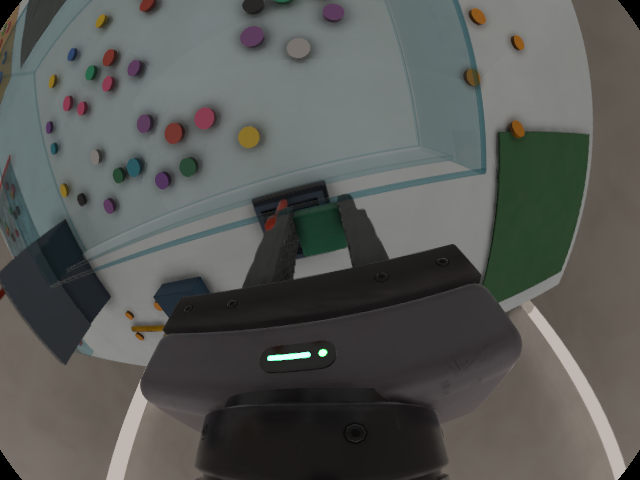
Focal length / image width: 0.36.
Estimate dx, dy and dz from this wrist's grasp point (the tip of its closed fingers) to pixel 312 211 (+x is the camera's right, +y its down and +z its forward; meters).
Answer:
(-0.004, -0.001, -0.012)

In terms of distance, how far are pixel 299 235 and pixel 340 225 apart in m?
0.032

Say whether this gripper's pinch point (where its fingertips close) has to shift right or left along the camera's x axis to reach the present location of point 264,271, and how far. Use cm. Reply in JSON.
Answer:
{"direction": "left", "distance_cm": 2.4}

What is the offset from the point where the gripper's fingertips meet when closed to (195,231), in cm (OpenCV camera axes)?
(-18.6, 0.8, 12.9)

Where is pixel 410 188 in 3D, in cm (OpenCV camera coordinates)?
(12.3, -7.0, 29.2)

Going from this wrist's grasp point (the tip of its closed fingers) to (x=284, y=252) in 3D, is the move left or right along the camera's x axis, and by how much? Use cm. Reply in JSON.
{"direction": "left", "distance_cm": 1.8}

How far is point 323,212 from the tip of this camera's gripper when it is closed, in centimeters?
1.6

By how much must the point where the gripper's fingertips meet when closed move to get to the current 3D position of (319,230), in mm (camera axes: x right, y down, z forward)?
(1, 13, -9)

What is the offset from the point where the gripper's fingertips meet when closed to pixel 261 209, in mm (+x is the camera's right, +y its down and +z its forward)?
(-71, -17, 93)

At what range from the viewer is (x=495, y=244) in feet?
1.091

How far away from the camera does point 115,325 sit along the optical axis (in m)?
0.445

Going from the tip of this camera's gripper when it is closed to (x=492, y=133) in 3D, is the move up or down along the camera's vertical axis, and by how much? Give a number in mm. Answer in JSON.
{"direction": "up", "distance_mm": 136}

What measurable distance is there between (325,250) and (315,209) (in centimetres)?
3.4

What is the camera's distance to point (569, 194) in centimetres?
28.0

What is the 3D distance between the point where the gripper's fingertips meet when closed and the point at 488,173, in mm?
288

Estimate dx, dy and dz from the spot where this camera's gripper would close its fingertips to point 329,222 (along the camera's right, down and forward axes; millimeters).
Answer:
(9, 7, -12)

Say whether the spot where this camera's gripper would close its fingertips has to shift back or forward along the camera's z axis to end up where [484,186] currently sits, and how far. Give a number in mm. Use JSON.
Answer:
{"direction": "forward", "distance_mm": 104}

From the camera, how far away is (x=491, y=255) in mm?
344

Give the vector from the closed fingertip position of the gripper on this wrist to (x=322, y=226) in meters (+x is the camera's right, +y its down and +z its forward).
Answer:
(0.004, 0.010, -0.011)

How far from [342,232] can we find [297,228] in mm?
35
